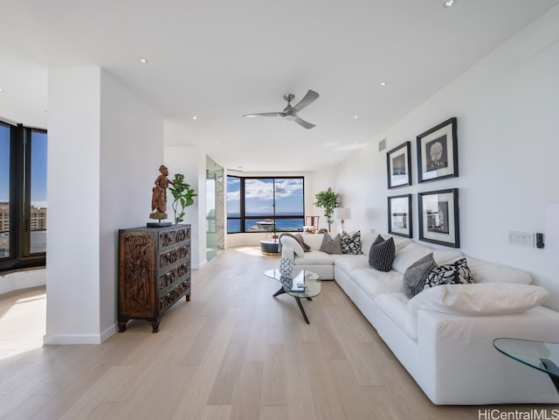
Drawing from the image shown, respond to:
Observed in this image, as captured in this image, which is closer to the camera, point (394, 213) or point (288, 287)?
point (288, 287)

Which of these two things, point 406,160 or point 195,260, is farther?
point 195,260

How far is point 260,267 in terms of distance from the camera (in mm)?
6074

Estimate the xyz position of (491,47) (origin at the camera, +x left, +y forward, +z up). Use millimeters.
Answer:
(-2006, 2354, 1535)

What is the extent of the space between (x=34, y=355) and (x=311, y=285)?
9.99ft

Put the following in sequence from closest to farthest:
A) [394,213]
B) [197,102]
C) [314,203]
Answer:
[197,102] → [394,213] → [314,203]

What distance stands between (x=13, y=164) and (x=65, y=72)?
3042mm

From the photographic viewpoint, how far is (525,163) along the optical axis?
7.06 ft

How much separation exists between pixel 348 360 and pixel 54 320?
9.95 ft

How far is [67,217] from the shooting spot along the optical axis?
263 centimetres

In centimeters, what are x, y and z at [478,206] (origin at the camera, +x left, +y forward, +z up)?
(-214, 268, 3)

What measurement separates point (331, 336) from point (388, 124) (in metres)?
3.70

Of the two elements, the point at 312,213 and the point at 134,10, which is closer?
the point at 134,10

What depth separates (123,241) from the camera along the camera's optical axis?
112 inches

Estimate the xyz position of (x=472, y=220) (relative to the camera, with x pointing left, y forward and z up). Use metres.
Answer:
(-2.14, 2.75, -0.12)

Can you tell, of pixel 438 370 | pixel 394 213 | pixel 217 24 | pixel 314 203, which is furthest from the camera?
pixel 314 203

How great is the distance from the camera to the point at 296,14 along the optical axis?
193cm

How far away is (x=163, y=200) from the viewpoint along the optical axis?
10.8 feet

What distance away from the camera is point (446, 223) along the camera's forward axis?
3.11m

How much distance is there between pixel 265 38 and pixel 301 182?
26.6 ft

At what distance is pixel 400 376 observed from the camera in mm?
2037

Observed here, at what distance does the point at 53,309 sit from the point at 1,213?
10.2 ft

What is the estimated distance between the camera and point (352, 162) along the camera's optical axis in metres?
7.02
